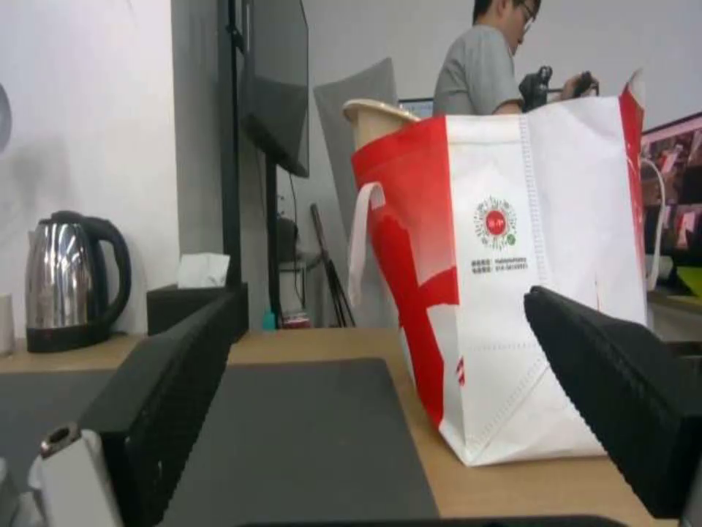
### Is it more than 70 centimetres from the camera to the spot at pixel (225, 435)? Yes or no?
no

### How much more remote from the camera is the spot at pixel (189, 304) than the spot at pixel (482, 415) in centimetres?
42.4

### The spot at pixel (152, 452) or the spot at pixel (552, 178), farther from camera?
spot at pixel (552, 178)

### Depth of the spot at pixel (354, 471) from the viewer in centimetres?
38.0

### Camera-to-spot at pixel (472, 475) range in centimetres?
37.3

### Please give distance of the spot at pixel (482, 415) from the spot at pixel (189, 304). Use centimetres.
67.5

